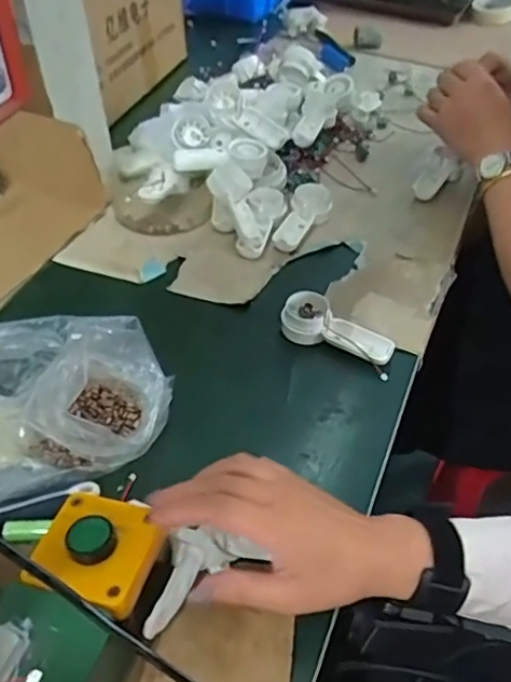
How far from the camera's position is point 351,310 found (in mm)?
629

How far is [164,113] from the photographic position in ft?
2.704

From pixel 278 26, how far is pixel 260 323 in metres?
0.882

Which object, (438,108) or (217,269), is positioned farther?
(438,108)

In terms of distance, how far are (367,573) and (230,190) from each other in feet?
1.552

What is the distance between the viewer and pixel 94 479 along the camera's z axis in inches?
19.03

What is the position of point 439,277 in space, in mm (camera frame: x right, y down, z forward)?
(198, -67, 673)

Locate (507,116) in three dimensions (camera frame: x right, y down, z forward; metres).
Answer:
(0.298, -0.264, 0.746)

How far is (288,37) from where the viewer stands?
1.240 m

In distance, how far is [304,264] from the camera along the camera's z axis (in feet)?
2.267

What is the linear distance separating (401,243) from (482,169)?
11.8cm

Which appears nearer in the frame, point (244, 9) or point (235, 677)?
point (235, 677)

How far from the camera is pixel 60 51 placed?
2.197 feet

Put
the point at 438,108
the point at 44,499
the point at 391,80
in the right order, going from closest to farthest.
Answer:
the point at 44,499 → the point at 438,108 → the point at 391,80

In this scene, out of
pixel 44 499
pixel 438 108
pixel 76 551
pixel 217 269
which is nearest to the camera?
pixel 76 551

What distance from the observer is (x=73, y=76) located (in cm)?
68.7

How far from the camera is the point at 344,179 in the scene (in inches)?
32.80

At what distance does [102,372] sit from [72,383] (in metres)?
0.058

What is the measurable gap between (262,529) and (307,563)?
3.5cm

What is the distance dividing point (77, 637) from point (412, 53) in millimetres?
1305

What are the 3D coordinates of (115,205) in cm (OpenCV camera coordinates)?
(-16.0, -15.5, 76.1)

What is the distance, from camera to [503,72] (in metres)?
0.802
